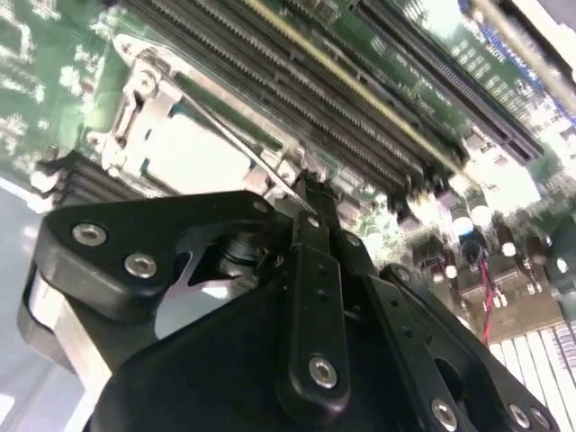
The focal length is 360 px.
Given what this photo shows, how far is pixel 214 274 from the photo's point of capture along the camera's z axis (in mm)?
110

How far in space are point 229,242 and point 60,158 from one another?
0.124 m

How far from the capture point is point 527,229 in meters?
0.166

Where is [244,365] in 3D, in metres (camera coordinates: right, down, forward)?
(-0.008, 0.027, 0.065)

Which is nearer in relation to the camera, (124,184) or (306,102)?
(306,102)

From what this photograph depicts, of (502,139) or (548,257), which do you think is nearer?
(502,139)

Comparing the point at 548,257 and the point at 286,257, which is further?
the point at 548,257

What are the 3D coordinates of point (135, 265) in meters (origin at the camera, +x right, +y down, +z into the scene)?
(-0.030, 0.010, 0.070)

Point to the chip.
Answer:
(193,157)

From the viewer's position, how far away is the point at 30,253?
192 millimetres

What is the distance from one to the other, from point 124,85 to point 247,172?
0.063 metres

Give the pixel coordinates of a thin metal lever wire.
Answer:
[238,148]

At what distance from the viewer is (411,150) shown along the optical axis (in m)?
0.144

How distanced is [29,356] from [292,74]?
0.177m

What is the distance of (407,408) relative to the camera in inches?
2.51

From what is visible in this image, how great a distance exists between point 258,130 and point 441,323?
102mm

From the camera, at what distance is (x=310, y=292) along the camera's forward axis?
8.1 centimetres

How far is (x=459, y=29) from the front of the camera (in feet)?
0.375

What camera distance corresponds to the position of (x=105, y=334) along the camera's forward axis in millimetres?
66
